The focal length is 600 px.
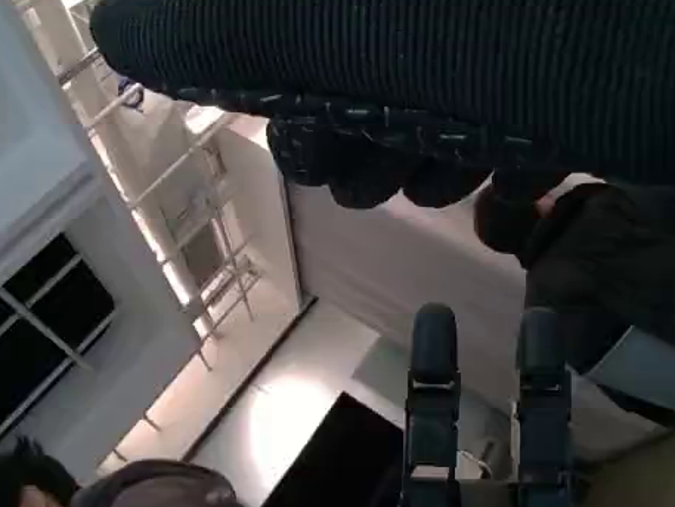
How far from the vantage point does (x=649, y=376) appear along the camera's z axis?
129.6 cm

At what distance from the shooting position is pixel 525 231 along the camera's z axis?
1475mm

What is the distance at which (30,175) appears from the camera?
2096 mm

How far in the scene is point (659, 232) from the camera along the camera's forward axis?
121.1 cm

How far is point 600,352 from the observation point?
4.384 feet

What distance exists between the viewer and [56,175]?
2098 millimetres

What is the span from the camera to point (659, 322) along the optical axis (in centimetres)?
115.9

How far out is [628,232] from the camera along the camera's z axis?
126.2 cm

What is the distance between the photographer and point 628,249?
1.246m
